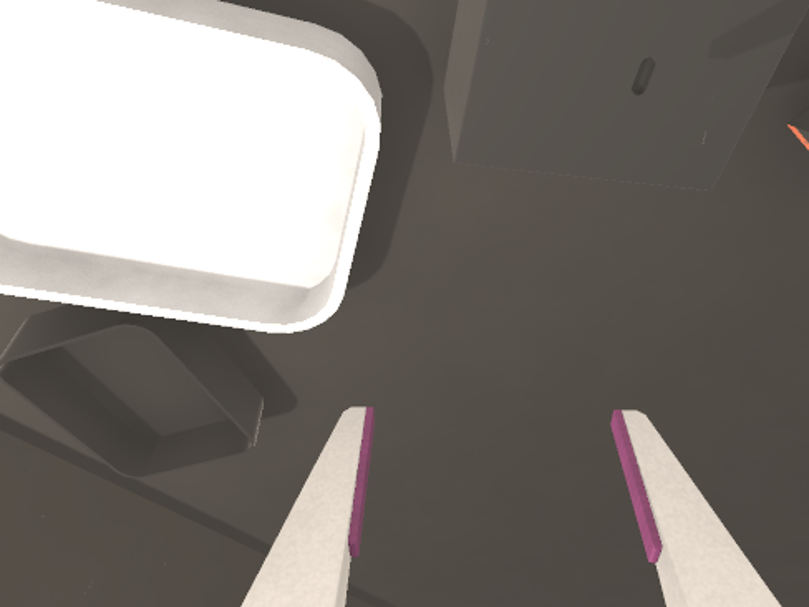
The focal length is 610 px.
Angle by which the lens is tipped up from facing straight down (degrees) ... 44
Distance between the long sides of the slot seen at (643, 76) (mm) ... 5
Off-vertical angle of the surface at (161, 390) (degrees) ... 90
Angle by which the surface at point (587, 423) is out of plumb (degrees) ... 90
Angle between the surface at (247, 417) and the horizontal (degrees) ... 89
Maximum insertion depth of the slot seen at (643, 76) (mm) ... 3
